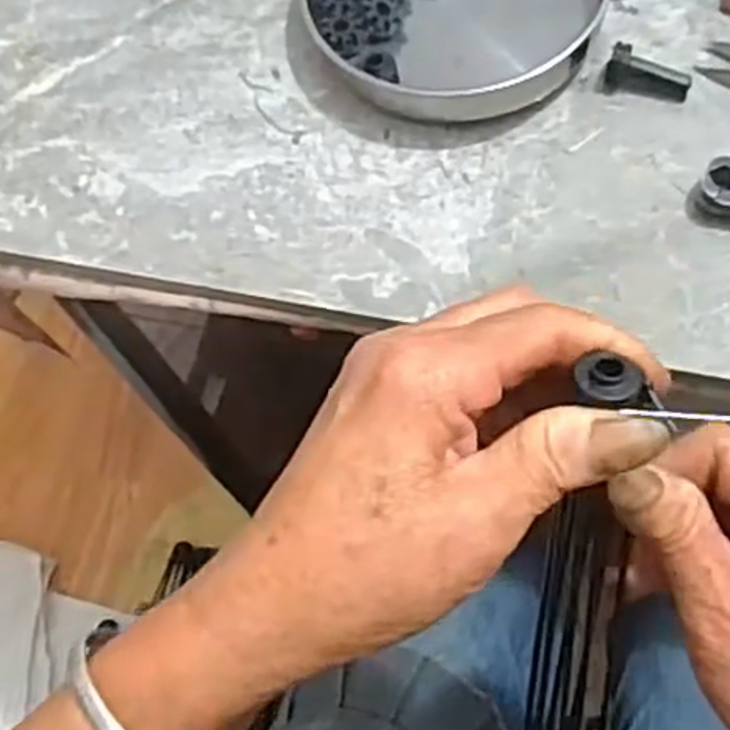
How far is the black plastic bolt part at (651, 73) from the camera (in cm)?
44.5
